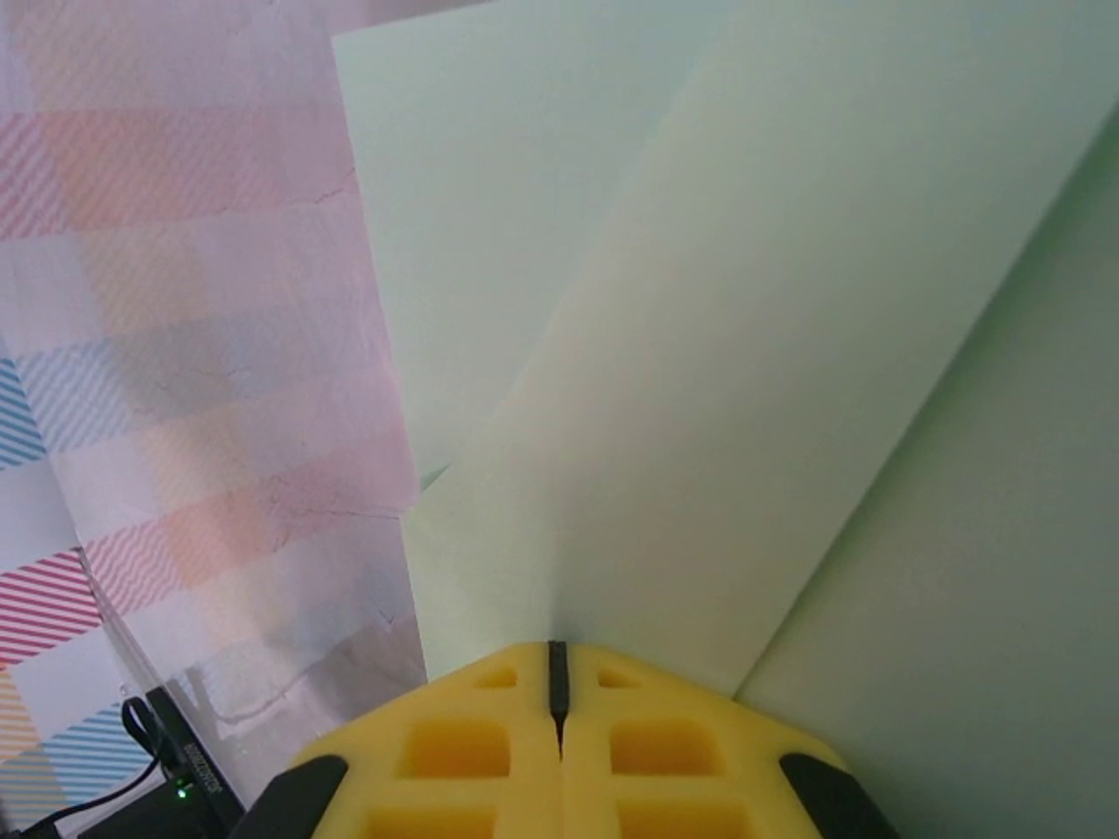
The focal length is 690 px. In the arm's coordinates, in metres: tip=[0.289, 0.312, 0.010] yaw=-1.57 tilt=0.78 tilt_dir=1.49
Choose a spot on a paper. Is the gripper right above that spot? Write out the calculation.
Paper: pixel (845, 182)
Where the gripper would land: (576, 670)
Gap right in the image: about 0.029 m
Gap up in the image: about 0.065 m
Image right, in the arm's axes = (cos(yaw), sin(yaw)) = (cos(-1.57), sin(-1.57)) = (0.001, -1.000)
Image up, in the arm's axes = (-sin(yaw), cos(yaw)) = (1.000, 0.001)
Move = gap right * image right + gap up * image up = 0.029 * (0.001, -1.000) + 0.065 * (1.000, 0.001) = (0.065, -0.029) m
Goal = tip + move = (0.289, 0.312) + (0.065, -0.029) = (0.354, 0.283) m
Length of the move = sqrt(0.065^2 + (-0.029)^2) = 0.071 m
Lined up (within 0.02 m)? 0.071 >= 0.02, so no
